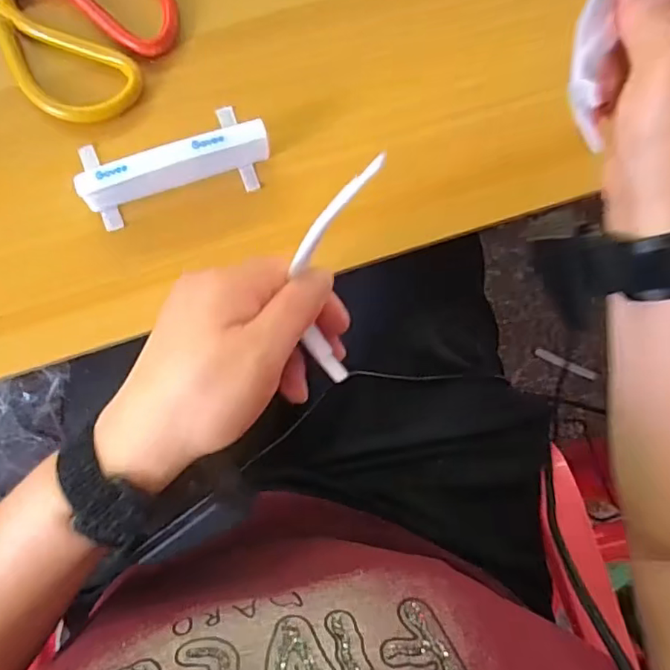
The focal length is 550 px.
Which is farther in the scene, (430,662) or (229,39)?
(229,39)

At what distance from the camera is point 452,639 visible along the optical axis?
0.230 m

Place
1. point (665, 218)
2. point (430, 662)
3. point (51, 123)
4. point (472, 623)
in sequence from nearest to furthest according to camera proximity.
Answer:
point (430, 662), point (472, 623), point (665, 218), point (51, 123)

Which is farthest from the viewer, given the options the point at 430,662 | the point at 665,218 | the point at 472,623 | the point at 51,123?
the point at 51,123

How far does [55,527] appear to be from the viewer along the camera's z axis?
229mm

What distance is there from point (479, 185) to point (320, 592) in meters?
0.274

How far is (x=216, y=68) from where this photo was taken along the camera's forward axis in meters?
0.369

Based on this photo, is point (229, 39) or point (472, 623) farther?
point (229, 39)

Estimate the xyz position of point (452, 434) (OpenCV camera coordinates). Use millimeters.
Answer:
(81, 71, 392)

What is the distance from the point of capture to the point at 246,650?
0.227m

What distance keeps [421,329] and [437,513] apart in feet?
0.423

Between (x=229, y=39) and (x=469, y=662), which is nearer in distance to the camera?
(x=469, y=662)

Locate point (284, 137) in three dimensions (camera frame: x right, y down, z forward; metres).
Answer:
(-0.036, -0.132, 0.373)

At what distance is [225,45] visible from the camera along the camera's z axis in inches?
14.57

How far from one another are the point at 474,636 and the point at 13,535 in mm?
211

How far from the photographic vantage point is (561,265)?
1.123 feet

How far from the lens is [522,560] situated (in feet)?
1.202

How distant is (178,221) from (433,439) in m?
0.233

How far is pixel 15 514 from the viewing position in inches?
9.36

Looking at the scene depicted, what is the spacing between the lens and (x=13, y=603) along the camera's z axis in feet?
0.773

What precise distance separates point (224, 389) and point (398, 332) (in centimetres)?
18.6

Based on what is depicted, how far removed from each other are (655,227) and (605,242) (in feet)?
0.088

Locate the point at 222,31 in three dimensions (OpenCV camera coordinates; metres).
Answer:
(-0.076, -0.201, 0.370)
